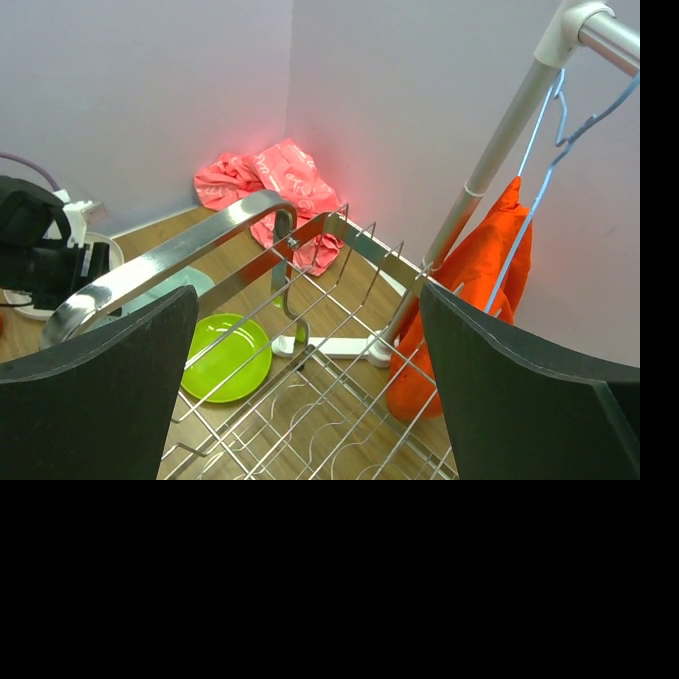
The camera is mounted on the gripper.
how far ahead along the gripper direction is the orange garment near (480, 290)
12.9 centimetres
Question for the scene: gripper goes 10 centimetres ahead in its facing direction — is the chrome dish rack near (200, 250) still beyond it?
No
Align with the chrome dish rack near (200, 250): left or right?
Left
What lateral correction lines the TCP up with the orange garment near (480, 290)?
Right: 16.2 centimetres
